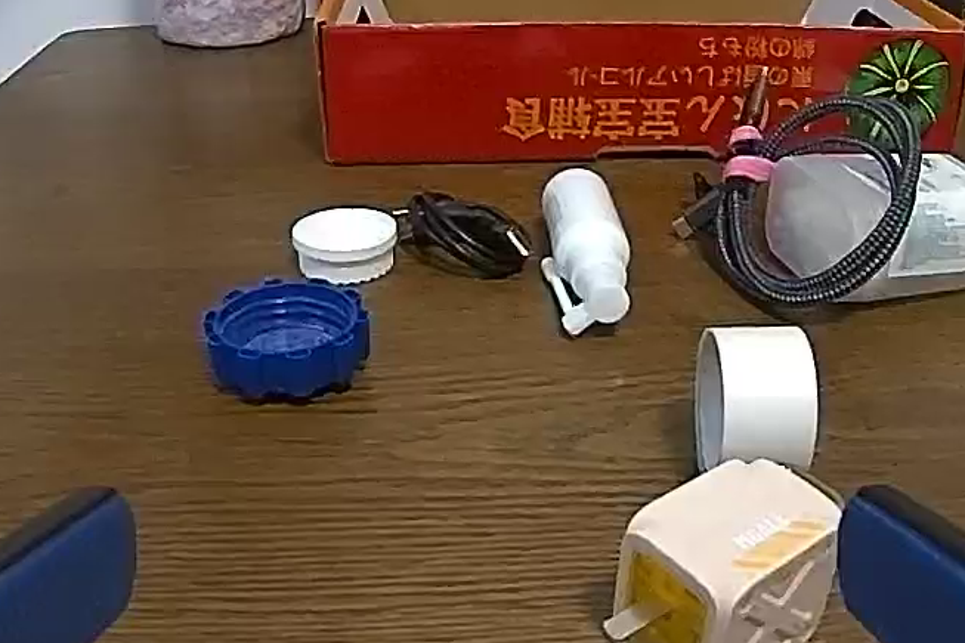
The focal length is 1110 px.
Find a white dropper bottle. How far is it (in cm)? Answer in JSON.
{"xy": [581, 220], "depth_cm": 41.6}
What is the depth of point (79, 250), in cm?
46.1
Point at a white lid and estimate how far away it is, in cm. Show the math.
Position in the image: (350, 241)
Endpoints: (293, 246), (395, 246)
Apparent span = 395 - 293 = 102 px
Real span: about 3.9 cm
Depth = focal length * real span / apparent span = 1110 * 3.9 / 102 = 42.4 cm
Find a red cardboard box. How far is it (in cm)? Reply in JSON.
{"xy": [630, 48], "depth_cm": 52.1}
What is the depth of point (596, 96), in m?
0.533
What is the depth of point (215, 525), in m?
0.293
